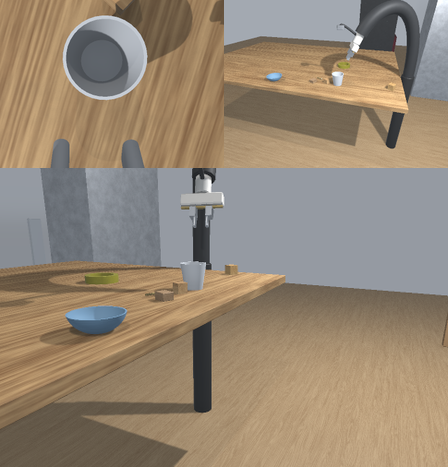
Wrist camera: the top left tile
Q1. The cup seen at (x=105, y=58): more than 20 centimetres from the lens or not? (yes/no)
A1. Yes.

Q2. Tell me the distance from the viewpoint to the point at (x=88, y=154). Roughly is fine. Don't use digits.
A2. Thirty-five centimetres.

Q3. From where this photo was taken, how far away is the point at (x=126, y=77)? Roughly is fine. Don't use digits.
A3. Thirty-one centimetres.

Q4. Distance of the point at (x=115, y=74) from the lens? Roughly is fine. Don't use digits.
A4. Thirty-five centimetres.

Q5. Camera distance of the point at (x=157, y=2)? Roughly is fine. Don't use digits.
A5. Thirty-five centimetres.

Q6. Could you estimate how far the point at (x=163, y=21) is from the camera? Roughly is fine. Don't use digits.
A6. Thirty-five centimetres.

